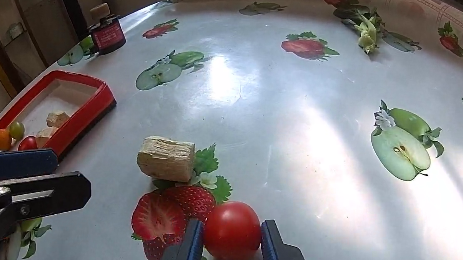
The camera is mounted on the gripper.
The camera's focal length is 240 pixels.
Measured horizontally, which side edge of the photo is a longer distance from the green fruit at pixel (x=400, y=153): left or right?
Left
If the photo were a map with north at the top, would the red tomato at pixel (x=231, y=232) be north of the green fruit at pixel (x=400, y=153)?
No
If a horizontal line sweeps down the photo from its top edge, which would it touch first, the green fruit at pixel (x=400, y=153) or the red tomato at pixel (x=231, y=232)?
The green fruit
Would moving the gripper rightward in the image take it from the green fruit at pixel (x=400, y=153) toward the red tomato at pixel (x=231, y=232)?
No
